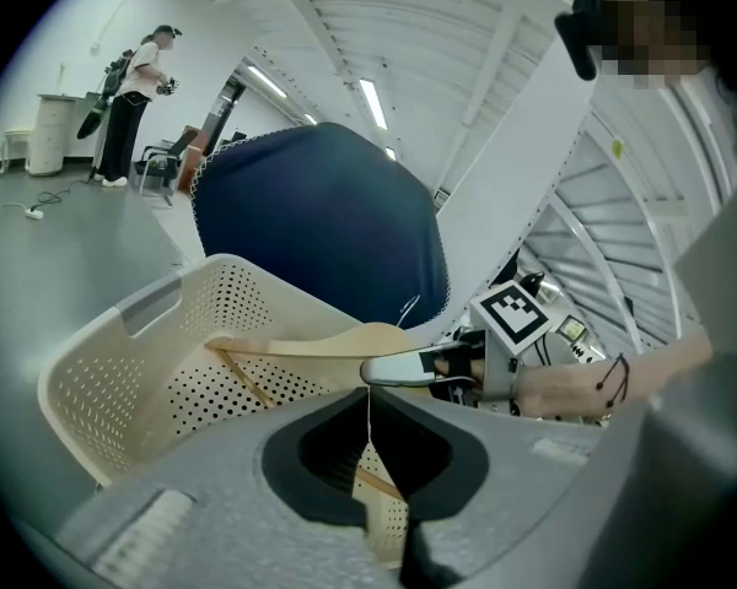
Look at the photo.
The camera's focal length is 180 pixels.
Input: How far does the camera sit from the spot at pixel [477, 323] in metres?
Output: 0.156
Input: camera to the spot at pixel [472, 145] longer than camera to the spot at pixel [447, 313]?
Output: Yep
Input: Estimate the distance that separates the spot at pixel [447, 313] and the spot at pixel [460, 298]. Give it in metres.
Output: 0.062
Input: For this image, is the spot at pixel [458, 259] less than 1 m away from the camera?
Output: Yep
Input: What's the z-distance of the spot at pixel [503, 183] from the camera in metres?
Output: 0.400
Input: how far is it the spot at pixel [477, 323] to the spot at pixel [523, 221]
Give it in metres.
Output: 0.497
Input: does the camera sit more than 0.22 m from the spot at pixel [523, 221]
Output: Yep
